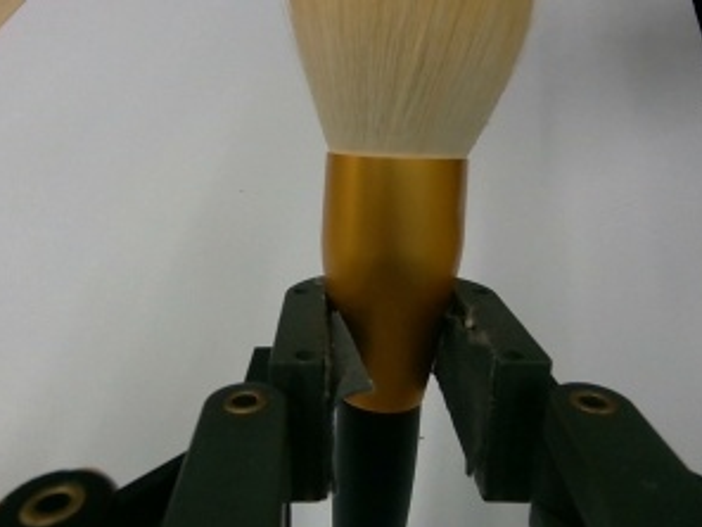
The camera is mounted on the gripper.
Let's figure out how wide the gold ferrule near 394,198 is. In cm, please. Reply in plain English. 2.1 centimeters wide.
How long is the gold ferrule near 394,198 physically, in cm? Reply in plain English. It's 4.2 centimeters long.
How far away from the viewer does the gold ferrule near 394,198 sit, in cm? Reply in plain English. That's 8.0 centimeters.
